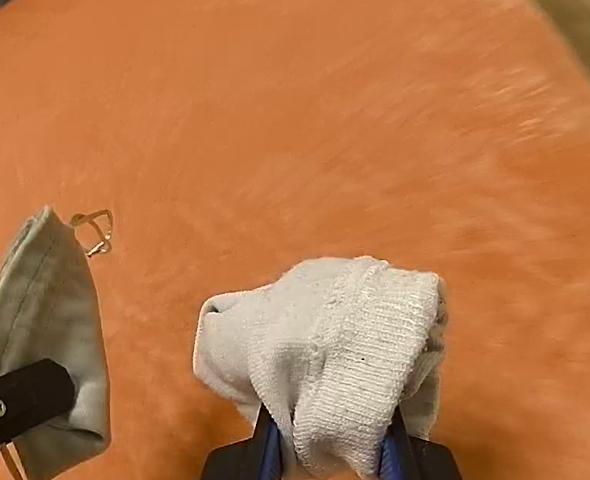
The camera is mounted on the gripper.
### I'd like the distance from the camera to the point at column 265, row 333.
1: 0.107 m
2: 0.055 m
1

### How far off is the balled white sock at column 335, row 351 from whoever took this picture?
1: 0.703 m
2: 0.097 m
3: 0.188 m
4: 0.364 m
2

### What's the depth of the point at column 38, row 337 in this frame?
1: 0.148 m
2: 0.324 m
1

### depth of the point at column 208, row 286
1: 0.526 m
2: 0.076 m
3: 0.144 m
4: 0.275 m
4

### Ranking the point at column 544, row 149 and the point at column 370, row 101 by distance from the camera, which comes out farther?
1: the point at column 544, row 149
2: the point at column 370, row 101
2

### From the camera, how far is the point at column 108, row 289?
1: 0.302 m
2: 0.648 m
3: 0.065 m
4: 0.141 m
1

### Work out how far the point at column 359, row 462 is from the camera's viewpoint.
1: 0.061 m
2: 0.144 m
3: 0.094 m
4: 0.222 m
3

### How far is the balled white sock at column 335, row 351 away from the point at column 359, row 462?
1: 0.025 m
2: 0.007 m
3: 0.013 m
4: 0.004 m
1

